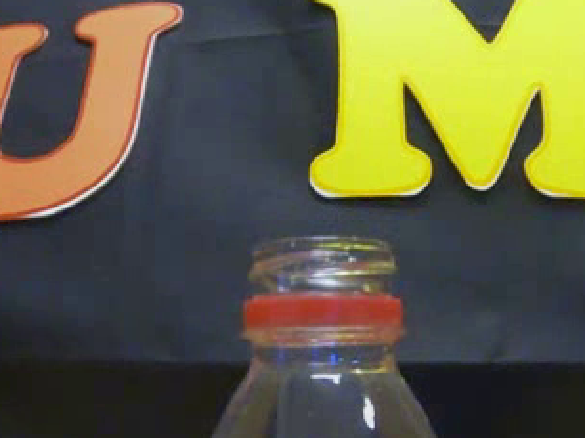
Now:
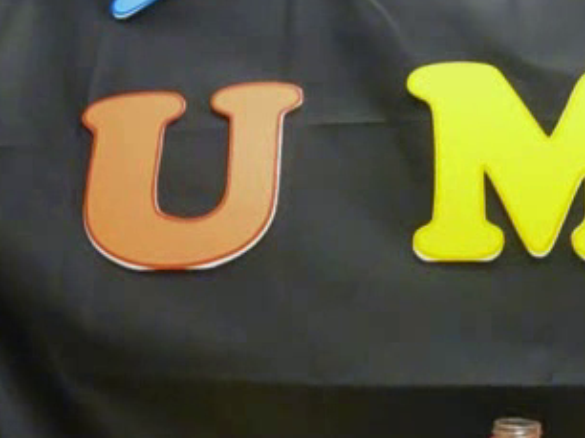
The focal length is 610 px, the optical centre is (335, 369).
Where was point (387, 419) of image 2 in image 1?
hidden
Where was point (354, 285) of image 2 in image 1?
[231, 231]
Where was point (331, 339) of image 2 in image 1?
[195, 301]
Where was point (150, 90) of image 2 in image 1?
[11, 24]
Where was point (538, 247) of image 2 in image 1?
[479, 178]
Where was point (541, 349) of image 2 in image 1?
[488, 313]
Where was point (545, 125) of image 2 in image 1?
[484, 30]
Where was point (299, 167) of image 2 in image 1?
[169, 90]
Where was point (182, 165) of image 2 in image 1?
[33, 98]
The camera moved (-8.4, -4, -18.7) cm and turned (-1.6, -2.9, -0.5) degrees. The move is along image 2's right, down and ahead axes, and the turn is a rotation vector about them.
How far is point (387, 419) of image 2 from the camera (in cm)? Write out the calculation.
Same point in image 1: hidden, so can't triangulate
Estimated depth ≈ 68.0 cm
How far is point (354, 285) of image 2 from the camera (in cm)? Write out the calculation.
Same point in image 1: (231, 231)
Lens distortion: too large to triangulate
Estimated depth ≈ 67.6 cm
